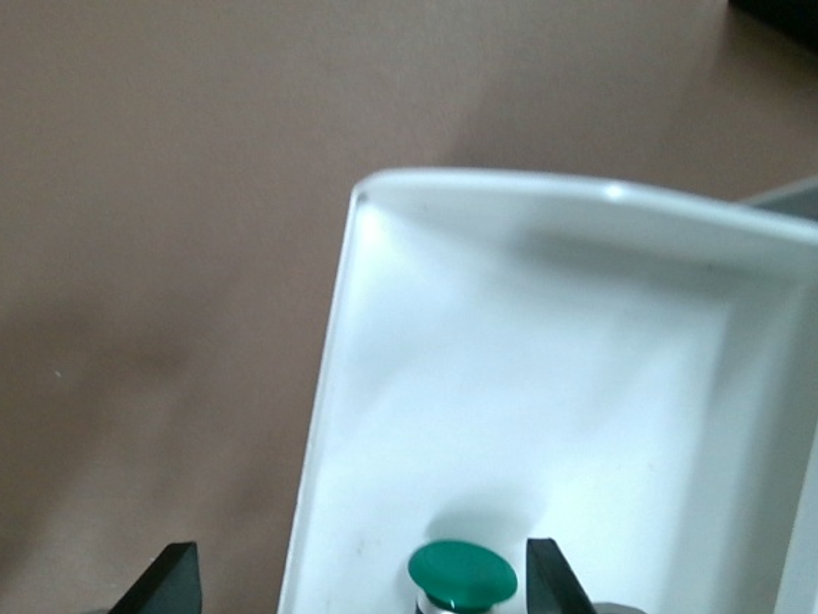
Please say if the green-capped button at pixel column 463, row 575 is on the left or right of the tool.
Right.
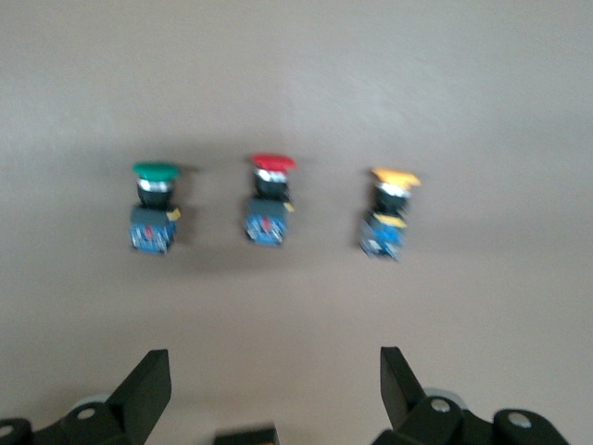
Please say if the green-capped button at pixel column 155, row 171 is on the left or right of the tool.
Left.
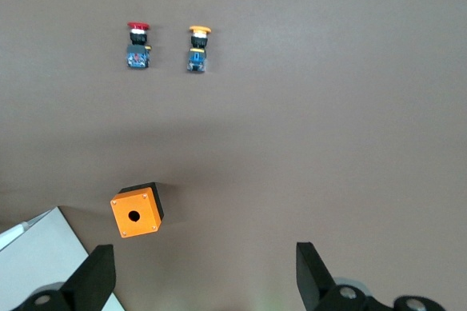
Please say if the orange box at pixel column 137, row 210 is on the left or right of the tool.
Left.
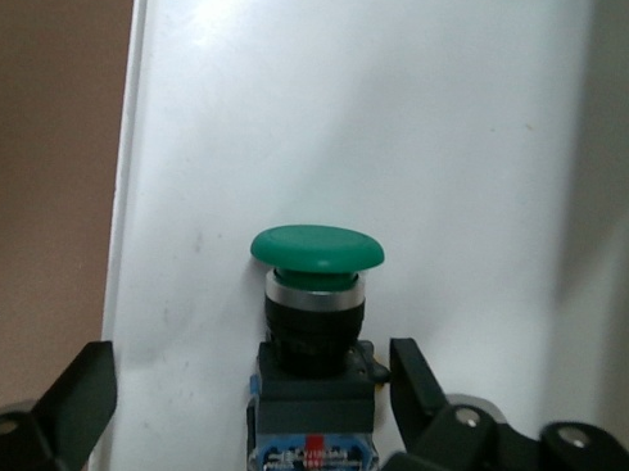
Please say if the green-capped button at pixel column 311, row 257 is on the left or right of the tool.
Right.
